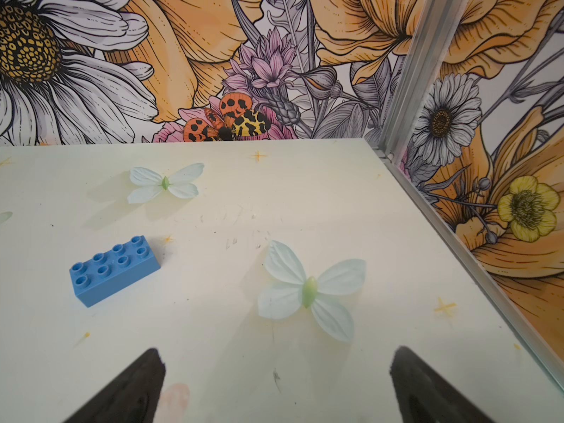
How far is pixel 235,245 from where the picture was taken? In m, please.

0.260 m

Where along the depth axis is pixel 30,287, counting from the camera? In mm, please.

215 mm

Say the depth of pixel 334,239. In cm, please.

27.1 cm

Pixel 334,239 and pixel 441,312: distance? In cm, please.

11.6 cm

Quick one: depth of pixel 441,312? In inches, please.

8.4 in

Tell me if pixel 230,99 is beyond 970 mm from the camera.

No

